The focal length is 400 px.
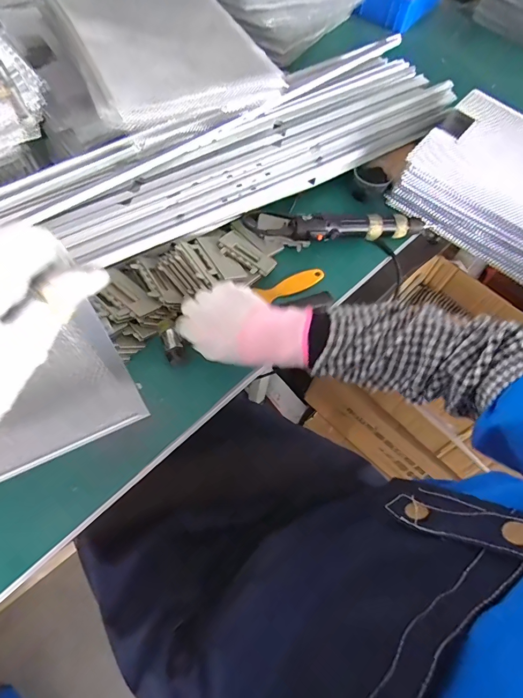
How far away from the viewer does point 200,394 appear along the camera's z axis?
518 mm

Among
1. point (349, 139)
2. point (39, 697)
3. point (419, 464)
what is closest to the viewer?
point (349, 139)

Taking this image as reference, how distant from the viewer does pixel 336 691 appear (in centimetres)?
21.5

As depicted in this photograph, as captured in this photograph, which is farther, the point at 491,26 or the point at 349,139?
the point at 491,26

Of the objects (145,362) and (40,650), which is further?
(40,650)

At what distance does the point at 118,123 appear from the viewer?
0.508 metres

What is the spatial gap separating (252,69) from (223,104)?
0.073 m

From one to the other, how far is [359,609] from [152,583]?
1.095ft

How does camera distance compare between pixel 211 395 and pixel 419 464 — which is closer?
pixel 211 395

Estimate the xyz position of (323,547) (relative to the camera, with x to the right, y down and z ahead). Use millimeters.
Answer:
(51, 165, 329)

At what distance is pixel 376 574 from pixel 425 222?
0.595m

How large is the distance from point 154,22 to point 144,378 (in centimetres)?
50.9

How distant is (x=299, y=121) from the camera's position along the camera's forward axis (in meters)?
0.644

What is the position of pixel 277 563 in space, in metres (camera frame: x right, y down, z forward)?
(0.017, 0.218, 0.404)

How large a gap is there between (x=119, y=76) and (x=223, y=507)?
1.882 ft

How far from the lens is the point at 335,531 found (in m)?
0.331

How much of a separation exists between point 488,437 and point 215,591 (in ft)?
1.177

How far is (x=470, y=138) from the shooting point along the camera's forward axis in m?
0.751

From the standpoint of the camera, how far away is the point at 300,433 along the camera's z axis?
628 millimetres

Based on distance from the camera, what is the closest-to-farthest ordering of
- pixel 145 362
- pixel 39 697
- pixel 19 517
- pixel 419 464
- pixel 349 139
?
1. pixel 19 517
2. pixel 145 362
3. pixel 349 139
4. pixel 419 464
5. pixel 39 697

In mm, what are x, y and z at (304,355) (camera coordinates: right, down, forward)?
(44, 6, 412)

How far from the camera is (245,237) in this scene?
2.007ft

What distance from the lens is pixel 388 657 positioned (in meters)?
0.212
